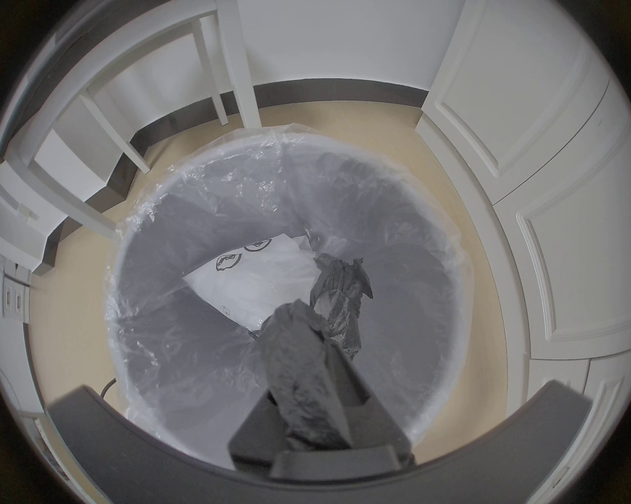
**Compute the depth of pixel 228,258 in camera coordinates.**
12.2 cm.

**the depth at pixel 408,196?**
Around 9.4 cm.

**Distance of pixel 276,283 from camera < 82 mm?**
no

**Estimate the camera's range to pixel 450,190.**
Estimated at 41.1 cm.

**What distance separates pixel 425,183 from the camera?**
It's roughly 41.1 cm from the lens.

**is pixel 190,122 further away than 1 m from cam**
no

